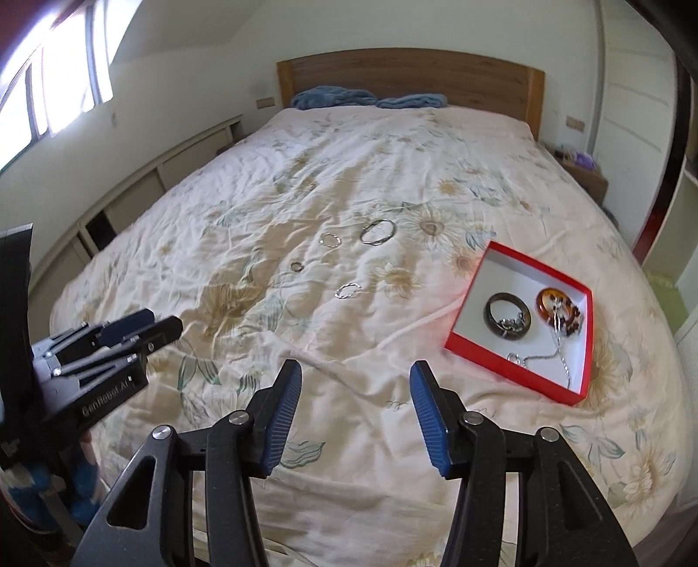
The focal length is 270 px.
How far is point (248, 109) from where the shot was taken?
1.73m

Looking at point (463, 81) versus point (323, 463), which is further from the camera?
point (463, 81)

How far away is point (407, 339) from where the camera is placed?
0.34 metres

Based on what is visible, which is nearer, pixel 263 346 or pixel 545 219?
pixel 263 346

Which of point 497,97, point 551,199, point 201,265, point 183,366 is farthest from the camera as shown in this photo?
point 497,97

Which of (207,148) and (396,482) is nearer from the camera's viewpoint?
(396,482)

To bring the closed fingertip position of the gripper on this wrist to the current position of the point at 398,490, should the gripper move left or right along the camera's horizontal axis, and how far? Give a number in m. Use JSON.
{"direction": "right", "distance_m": 0.041}

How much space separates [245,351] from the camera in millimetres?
344

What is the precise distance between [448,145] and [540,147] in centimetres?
73.9

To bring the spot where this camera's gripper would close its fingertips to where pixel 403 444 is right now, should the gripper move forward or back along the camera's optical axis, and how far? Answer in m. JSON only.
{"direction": "forward", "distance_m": 0.118}

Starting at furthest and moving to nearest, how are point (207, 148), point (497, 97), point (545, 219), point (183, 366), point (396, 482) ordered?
point (207, 148), point (497, 97), point (545, 219), point (183, 366), point (396, 482)

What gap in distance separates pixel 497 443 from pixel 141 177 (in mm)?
1852

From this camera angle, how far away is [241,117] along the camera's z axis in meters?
1.79

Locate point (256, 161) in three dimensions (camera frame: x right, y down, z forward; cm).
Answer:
(-38.6, -53.0, 90.6)

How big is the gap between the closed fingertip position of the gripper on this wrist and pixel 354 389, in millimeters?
185

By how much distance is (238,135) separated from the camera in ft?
6.11

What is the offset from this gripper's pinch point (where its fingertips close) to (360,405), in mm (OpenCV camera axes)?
(5, 86, 158)

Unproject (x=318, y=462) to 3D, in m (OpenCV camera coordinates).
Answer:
(-0.038, 0.168, 0.237)

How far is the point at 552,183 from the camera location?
667mm

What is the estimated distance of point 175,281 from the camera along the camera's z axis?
0.44 m

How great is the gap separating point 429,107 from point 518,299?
1.31 metres

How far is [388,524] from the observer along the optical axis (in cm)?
18.5

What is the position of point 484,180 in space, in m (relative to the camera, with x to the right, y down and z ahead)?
(0.363, -0.328, 0.645)

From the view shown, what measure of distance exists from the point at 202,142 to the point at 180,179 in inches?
13.78

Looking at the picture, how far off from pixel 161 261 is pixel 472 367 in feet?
2.12

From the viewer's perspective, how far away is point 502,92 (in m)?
1.18

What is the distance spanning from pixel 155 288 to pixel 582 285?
31.01 inches
